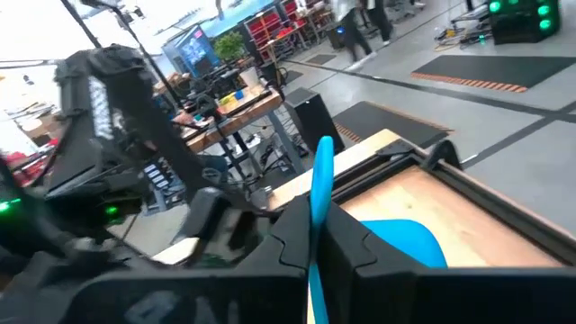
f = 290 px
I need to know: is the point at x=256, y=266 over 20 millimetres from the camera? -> yes
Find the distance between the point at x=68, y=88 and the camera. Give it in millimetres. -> 329 millimetres
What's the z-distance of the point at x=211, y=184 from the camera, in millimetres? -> 509 millimetres
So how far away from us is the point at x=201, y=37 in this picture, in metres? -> 2.998 metres
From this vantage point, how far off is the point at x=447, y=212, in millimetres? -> 417 millimetres
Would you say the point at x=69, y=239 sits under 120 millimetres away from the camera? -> no
